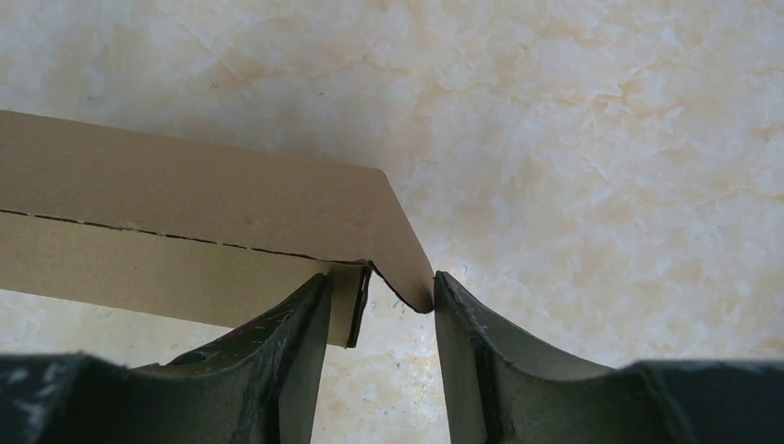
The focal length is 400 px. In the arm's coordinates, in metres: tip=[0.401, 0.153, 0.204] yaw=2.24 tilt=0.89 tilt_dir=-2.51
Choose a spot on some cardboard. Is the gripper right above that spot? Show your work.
Cardboard: at (162, 226)
Going straight down, the gripper lands at: (376, 252)
Error right in the picture ≈ -0.071 m
Error up in the picture ≈ 0.019 m
Picture right, in the arm's axes = (cos(yaw), sin(yaw)) = (cos(2.24), sin(2.24)) = (-0.620, 0.784)
Picture up, in the arm's axes = (-sin(yaw), cos(yaw)) = (-0.784, -0.620)
Move = error right × picture right + error up × picture up = -0.071 × (-0.620, 0.784) + 0.019 × (-0.784, -0.620) = (0.029, -0.067) m
Target = tip + move = (0.401, 0.153) + (0.029, -0.067) = (0.430, 0.086) m
Distance to move = √(0.029² + (-0.067)²) = 0.073 m
Lined up (within 0.02 m)? 0.073 ≥ 0.02, so no
